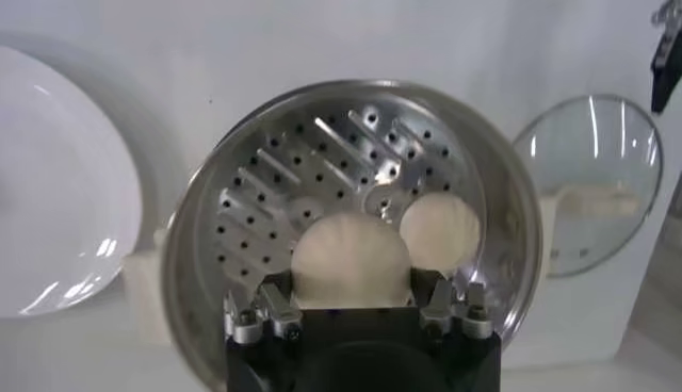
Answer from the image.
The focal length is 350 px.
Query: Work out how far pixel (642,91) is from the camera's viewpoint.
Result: Estimated at 44.3 centimeters.
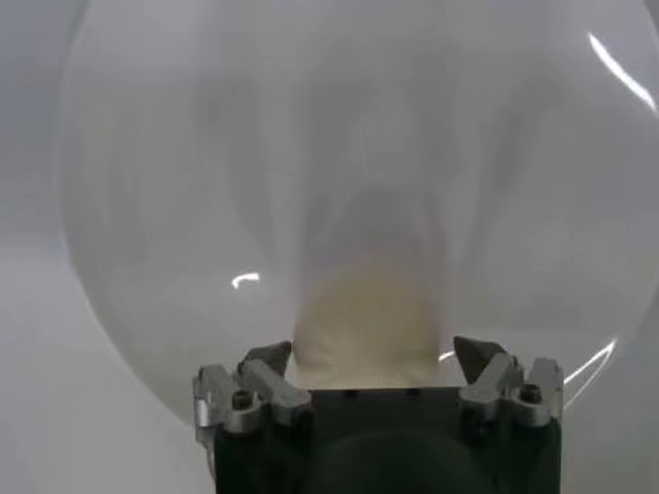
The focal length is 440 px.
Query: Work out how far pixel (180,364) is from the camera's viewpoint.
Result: Estimated at 19.1 centimeters.
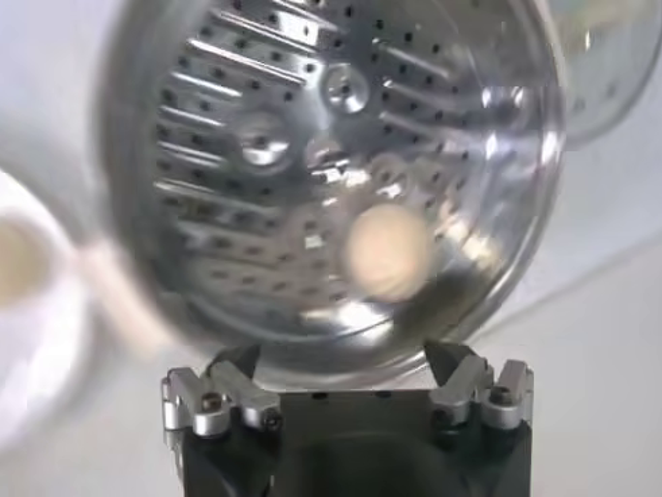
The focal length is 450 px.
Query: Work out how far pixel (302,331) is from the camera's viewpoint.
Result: Estimated at 28.4 centimeters.
